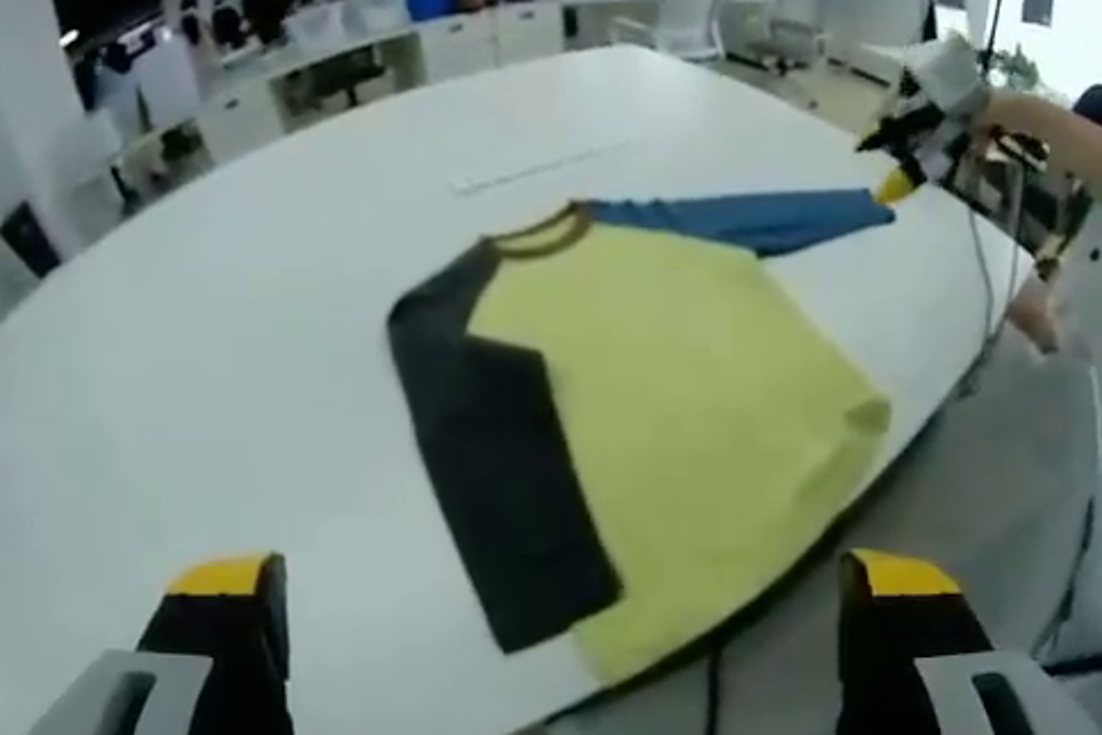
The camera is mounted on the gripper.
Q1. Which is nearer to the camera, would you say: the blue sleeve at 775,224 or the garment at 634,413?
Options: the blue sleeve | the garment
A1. the garment

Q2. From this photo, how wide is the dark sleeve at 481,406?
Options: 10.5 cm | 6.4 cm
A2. 10.5 cm

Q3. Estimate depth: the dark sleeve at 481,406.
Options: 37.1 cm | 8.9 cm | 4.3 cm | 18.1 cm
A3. 37.1 cm

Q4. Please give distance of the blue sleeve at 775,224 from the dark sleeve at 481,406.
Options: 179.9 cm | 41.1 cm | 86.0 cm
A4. 41.1 cm

